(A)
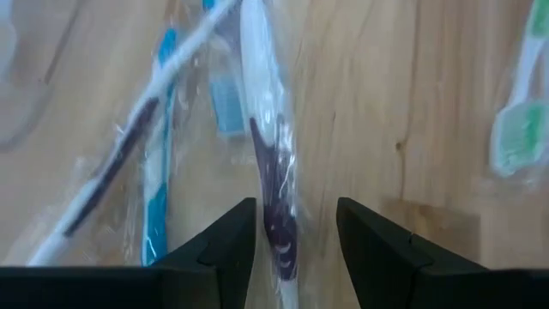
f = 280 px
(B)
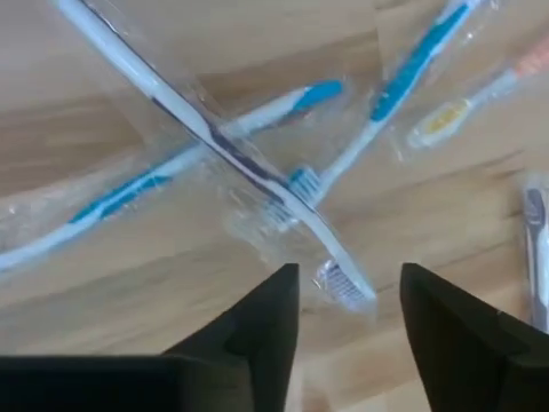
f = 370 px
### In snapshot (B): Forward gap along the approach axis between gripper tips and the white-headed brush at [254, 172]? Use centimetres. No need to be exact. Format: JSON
{"value_cm": 6}

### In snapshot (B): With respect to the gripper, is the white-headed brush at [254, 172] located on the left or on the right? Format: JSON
{"value": "left"}

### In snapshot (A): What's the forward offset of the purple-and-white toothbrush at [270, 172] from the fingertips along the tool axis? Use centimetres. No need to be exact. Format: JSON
{"value_cm": 1}

